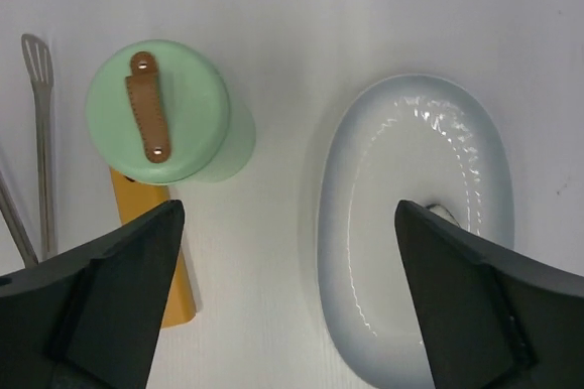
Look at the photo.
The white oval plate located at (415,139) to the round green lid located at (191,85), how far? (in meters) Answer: Just about 0.244 meters.
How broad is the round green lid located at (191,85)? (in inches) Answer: Probably around 4.1 inches.
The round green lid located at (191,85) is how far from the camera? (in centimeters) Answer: Roughly 28.2 centimeters from the viewpoint.
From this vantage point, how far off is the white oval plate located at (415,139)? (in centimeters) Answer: The white oval plate located at (415,139) sits about 41.6 centimeters away.
